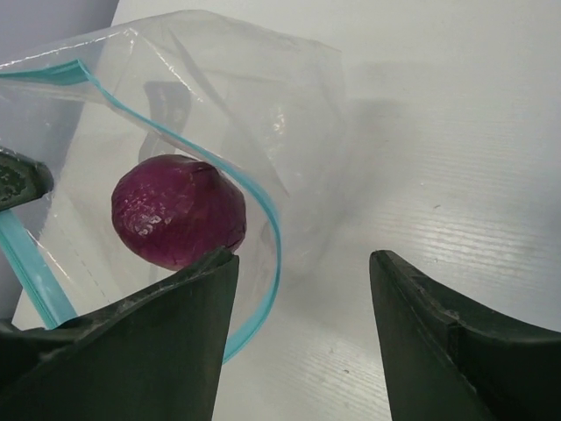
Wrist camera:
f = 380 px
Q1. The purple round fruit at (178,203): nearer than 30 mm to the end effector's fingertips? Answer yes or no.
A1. no

